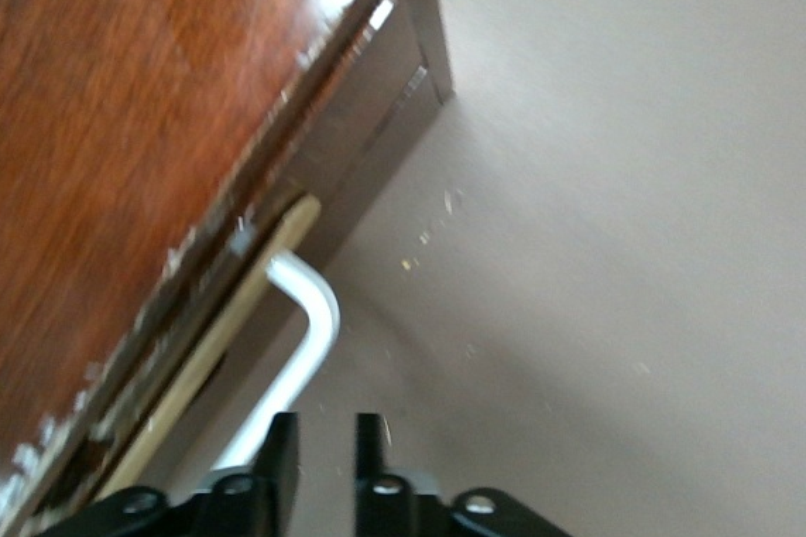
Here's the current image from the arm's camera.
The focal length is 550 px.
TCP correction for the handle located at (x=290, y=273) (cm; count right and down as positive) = (-1, -5)
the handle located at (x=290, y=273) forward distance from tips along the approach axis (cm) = 1
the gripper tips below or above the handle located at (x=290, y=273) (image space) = below
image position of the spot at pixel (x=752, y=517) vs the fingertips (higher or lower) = lower
